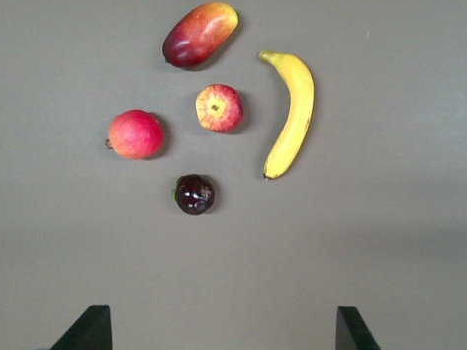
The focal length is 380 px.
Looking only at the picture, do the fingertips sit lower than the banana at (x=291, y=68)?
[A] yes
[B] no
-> A
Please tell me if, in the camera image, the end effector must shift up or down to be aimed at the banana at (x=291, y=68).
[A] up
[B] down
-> A
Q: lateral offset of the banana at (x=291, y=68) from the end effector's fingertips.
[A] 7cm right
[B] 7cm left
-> A
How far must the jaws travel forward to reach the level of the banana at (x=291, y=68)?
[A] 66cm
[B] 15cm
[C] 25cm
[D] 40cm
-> D
